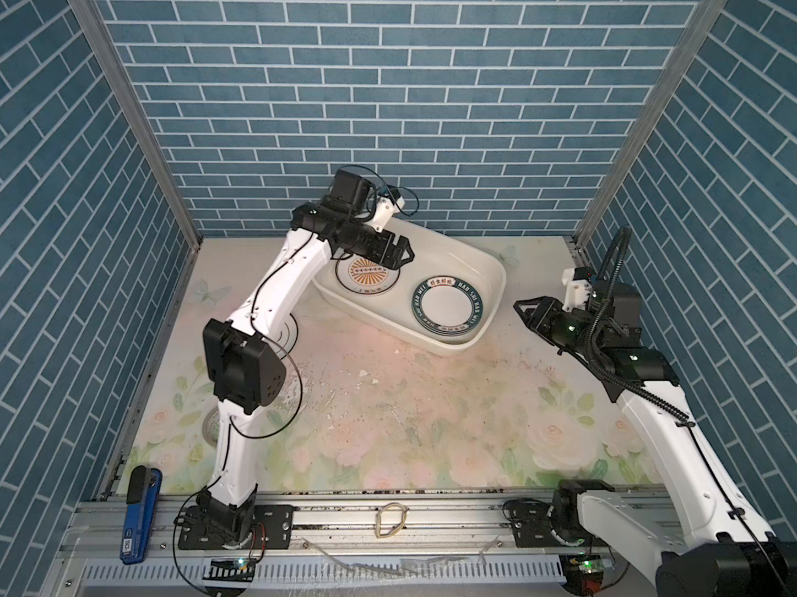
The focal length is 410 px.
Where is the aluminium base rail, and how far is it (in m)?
(91, 526), 0.763 m
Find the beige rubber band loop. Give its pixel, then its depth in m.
(378, 513), 0.780 m
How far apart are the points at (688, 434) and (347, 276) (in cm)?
80.3
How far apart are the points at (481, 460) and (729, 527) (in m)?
0.472
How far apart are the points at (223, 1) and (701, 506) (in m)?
1.059
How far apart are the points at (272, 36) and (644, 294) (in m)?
1.039
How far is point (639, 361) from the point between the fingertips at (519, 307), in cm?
26.5
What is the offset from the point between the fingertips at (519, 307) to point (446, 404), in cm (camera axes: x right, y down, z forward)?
-12.2, 22.8, 11.7
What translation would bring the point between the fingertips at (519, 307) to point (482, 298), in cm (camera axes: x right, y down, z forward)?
0.6, 0.0, 28.9
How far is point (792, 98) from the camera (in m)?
0.644
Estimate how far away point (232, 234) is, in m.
1.269
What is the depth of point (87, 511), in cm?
78.1
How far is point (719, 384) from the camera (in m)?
0.776
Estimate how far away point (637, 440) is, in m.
0.864
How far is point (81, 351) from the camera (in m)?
0.786
